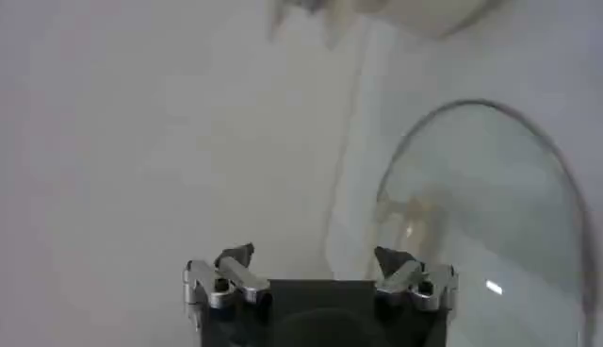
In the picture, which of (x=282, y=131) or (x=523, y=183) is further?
(x=282, y=131)

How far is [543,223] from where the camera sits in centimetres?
19.9

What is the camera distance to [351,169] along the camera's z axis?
585 millimetres

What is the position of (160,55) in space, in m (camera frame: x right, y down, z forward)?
(-0.259, -0.222, 0.579)

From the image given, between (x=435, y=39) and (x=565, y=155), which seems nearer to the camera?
(x=565, y=155)

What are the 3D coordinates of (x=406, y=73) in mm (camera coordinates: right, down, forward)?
(142, -133, 409)

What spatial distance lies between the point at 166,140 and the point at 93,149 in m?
0.138

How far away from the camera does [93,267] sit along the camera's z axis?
662 mm

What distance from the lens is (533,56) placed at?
22.0cm

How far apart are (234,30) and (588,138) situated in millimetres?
567

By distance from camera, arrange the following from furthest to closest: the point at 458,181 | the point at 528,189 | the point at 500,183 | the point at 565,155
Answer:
the point at 458,181
the point at 500,183
the point at 528,189
the point at 565,155

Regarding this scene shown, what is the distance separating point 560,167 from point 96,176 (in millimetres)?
711

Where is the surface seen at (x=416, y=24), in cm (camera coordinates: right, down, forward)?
(11.4, -14.6, 30.1)

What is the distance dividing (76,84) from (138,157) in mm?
168

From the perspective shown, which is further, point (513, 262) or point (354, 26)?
point (354, 26)

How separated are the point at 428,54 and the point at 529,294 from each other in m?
0.270

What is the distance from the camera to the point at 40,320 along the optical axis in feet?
2.209

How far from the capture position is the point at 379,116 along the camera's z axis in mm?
485

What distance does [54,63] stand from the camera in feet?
1.829

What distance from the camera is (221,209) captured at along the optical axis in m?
0.666

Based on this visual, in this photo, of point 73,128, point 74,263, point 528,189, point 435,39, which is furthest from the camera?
point 74,263

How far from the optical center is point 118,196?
2.089 ft

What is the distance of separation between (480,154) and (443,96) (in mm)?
90
